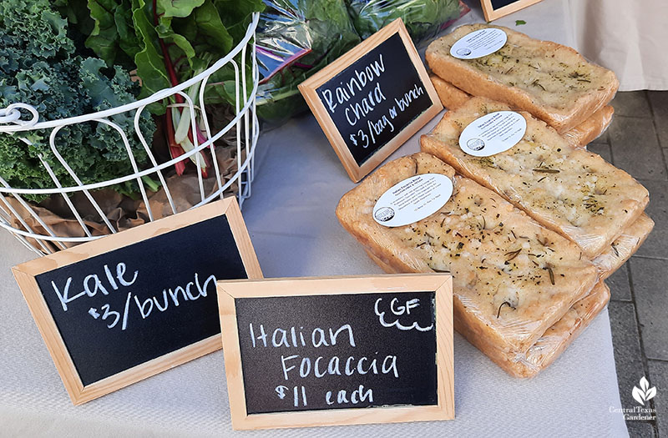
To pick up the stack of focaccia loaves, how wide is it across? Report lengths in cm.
~25.2 cm

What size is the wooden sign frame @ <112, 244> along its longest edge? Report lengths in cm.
~17.8 cm

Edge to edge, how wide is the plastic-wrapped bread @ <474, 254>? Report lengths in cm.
~10.6 cm

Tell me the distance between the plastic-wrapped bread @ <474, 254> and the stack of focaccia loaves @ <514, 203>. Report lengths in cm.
~6.9 cm

